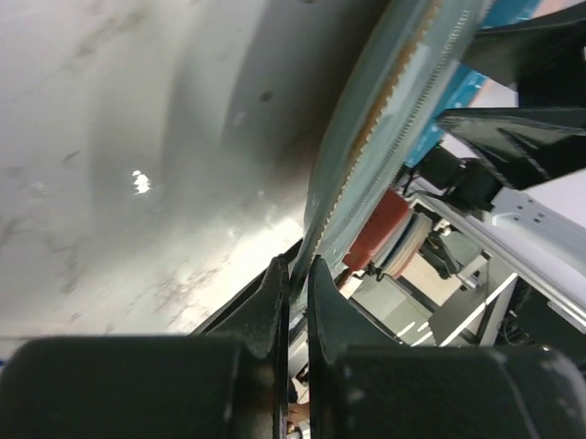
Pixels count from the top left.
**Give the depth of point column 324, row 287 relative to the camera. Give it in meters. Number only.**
0.108

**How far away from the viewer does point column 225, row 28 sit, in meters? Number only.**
0.090

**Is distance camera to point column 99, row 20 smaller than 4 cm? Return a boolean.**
False

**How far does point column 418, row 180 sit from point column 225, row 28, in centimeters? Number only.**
64.0

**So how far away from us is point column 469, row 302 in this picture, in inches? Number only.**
47.5

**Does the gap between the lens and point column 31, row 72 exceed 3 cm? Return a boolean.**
True

